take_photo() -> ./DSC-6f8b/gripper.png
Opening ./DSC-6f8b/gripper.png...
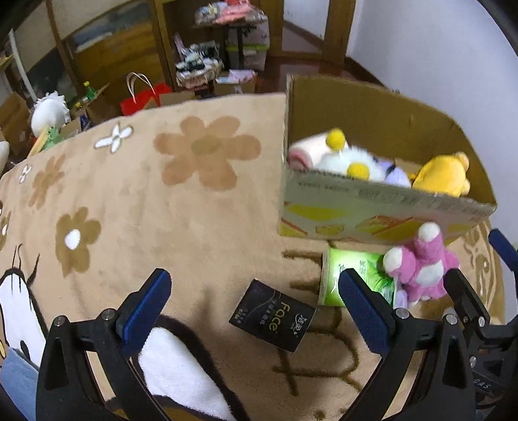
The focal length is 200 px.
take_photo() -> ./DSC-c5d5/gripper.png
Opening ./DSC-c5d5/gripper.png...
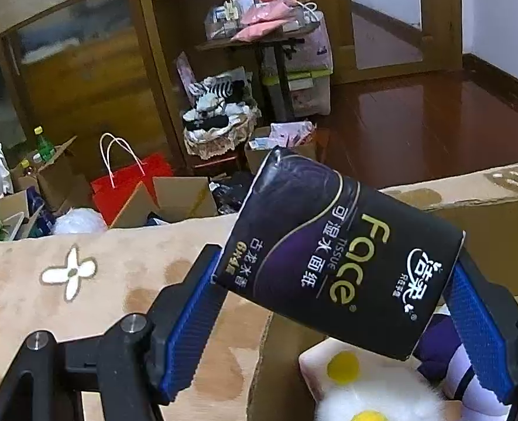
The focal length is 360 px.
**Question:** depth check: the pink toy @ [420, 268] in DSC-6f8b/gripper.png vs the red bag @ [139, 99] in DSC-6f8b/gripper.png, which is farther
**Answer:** red bag

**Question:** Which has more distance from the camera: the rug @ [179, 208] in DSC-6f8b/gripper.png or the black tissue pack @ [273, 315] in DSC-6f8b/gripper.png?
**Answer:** rug

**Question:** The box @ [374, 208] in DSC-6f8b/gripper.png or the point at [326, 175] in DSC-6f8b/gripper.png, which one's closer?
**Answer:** point at [326, 175] in DSC-6f8b/gripper.png

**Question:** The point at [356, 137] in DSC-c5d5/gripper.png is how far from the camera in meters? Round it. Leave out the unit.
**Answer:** 1.43

